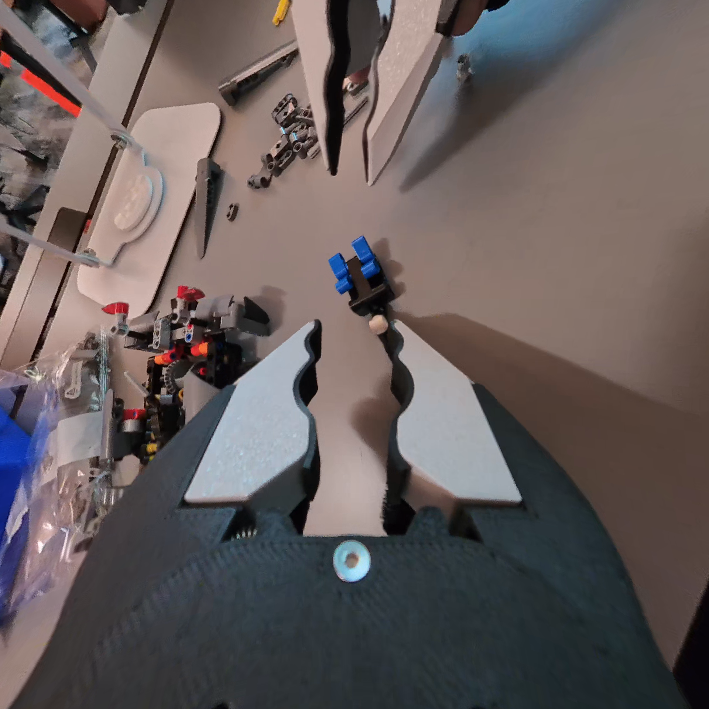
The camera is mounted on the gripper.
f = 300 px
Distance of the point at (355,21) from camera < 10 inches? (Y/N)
Y.

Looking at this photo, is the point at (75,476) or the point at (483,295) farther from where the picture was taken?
The point at (75,476).

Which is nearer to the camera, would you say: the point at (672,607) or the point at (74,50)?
The point at (672,607).

